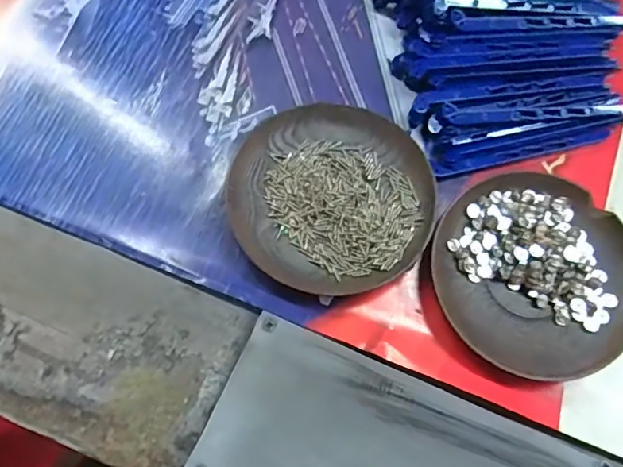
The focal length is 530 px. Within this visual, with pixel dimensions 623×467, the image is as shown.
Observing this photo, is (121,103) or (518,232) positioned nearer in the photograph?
(518,232)

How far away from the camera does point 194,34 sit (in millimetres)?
354

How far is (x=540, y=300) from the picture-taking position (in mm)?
297

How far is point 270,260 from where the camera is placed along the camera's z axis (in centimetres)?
29.5

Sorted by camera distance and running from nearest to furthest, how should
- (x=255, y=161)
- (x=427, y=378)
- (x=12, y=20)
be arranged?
(x=427, y=378)
(x=255, y=161)
(x=12, y=20)

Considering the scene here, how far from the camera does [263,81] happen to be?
34.5 centimetres

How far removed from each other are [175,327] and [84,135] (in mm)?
133

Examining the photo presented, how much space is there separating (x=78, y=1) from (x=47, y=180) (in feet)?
0.43

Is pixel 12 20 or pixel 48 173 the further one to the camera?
pixel 12 20

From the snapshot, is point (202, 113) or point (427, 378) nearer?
point (427, 378)

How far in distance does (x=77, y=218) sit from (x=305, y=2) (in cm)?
20.8

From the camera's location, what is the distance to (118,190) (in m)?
0.31

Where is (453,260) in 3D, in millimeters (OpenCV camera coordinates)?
(80, 15, 299)

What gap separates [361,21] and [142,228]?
201 mm

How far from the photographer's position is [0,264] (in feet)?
0.98

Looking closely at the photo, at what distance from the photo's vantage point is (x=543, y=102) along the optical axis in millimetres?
335

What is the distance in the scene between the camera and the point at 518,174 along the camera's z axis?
1.039ft

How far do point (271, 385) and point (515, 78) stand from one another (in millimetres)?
235

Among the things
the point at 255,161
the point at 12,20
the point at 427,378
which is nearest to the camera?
the point at 427,378

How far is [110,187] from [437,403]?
22.1 centimetres

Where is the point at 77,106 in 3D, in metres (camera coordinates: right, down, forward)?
(-0.145, -0.079, 0.330)

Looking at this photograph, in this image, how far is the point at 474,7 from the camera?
33.3 centimetres

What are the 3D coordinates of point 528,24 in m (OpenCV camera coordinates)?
(0.136, -0.132, 0.335)
